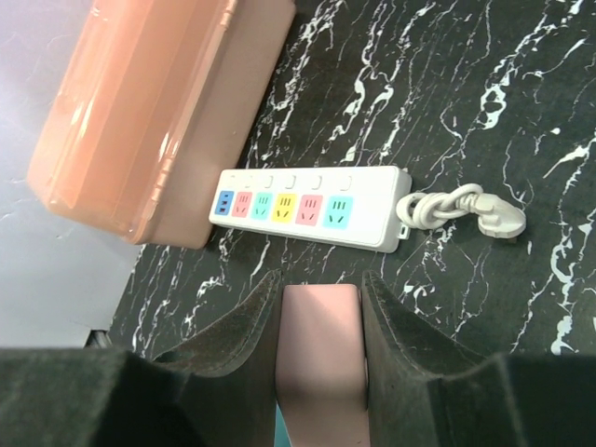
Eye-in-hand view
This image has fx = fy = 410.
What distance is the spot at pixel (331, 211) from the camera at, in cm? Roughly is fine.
~41 centimetres

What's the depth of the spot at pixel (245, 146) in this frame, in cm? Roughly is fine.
~62 centimetres

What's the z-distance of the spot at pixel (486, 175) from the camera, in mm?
~334 millimetres

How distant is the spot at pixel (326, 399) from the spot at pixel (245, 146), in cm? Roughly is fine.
~54 centimetres

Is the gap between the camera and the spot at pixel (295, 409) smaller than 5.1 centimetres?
no

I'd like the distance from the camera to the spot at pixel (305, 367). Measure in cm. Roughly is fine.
~12 centimetres

